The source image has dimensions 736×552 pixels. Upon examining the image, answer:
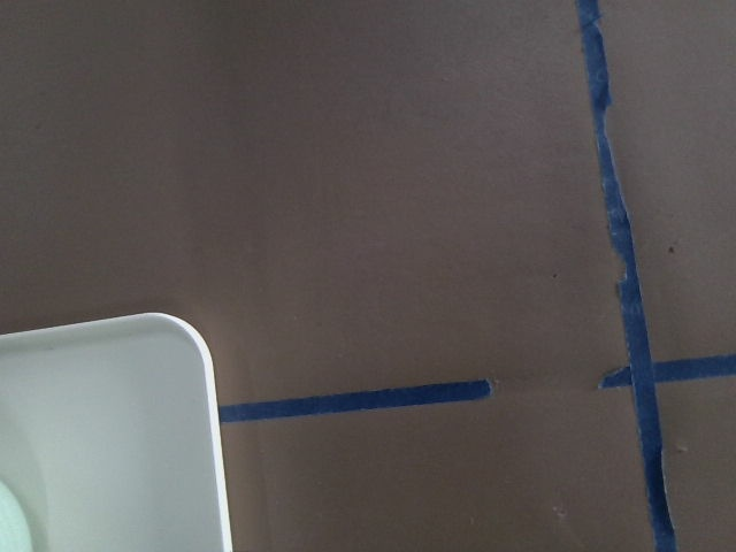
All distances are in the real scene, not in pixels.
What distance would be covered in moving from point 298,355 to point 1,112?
0.818 ft

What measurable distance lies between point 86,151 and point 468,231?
23.5 cm

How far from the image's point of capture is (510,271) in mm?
272

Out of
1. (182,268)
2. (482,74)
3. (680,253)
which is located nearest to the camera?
(680,253)

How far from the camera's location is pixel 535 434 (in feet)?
0.872

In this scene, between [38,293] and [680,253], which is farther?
[38,293]

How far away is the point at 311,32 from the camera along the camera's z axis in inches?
11.75

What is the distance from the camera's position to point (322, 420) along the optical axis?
0.943ft

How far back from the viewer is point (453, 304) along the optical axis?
0.907 ft

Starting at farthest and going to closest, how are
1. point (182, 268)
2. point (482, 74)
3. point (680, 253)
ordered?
point (182, 268), point (482, 74), point (680, 253)

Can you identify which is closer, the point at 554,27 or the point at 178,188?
the point at 554,27

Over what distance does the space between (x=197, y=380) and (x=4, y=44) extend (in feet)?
0.828

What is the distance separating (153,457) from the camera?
30.2 centimetres

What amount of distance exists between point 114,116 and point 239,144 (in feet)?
0.276

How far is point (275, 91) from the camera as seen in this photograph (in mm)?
301

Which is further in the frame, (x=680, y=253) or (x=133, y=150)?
(x=133, y=150)

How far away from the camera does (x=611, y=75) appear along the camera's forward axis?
0.266m

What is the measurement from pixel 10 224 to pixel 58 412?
0.396 feet

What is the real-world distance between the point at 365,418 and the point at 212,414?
0.282 ft

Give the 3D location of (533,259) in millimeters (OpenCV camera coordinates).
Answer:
(83, -8, 270)

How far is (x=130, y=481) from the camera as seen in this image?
304 mm

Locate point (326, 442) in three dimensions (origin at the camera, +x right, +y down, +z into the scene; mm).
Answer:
(-23, 90, 286)

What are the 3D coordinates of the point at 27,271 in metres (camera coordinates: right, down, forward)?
(-0.211, -0.001, 0.328)
